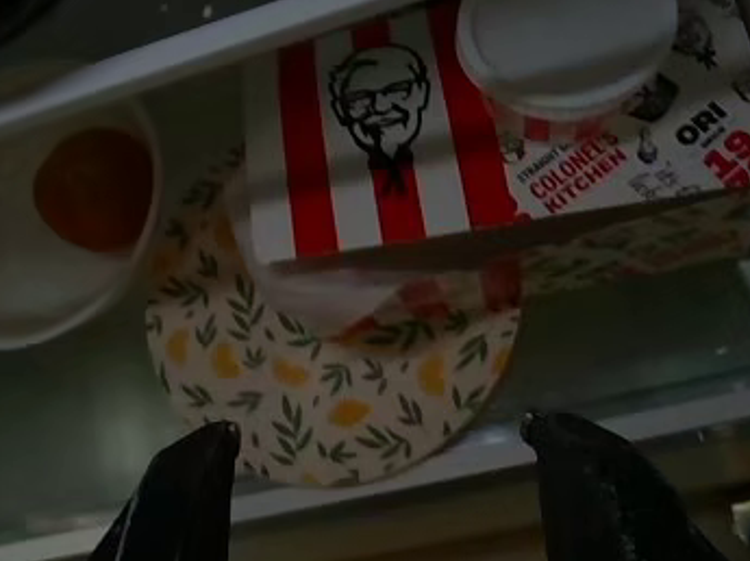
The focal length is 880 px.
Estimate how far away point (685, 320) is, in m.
0.367
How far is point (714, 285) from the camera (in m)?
0.365
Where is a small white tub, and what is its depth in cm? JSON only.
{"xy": [566, 25], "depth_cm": 29.1}
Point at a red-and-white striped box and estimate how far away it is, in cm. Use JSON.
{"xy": [479, 146], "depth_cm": 31.1}
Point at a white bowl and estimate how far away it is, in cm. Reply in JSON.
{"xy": [25, 233], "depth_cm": 46.5}
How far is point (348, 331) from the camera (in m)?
0.411
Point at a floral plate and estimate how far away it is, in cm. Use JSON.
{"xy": [327, 377], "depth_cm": 41.1}
